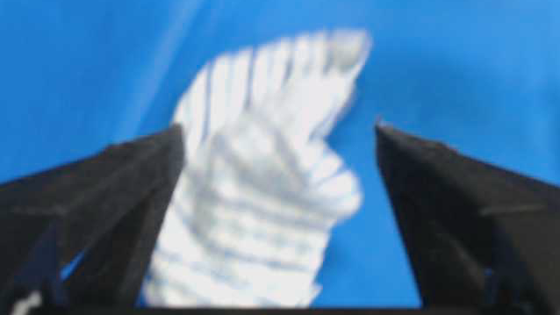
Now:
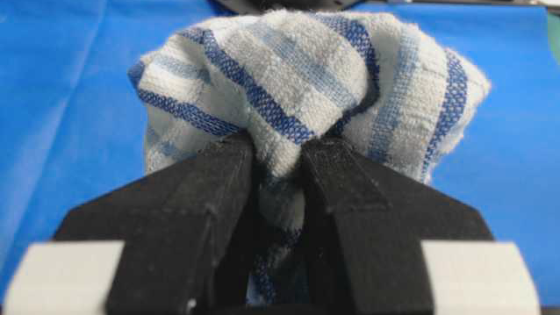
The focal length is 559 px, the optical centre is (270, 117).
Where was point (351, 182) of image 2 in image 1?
on the gripper
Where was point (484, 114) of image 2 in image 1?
out of view
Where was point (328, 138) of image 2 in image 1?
moved
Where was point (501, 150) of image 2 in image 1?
out of view
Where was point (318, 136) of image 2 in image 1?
moved
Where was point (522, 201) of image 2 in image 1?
out of view
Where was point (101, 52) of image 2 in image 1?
out of view
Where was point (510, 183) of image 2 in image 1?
out of view
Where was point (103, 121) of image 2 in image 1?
out of view
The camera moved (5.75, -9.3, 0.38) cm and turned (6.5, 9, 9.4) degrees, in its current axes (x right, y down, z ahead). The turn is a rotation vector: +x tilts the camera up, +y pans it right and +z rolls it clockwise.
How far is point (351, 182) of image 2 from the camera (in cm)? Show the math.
In image 1: it moves with the camera, so can't triangulate
Depth: about 10.7 cm
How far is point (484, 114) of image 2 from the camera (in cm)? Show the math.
In image 1: out of view, so can't triangulate
Depth: about 53.7 cm
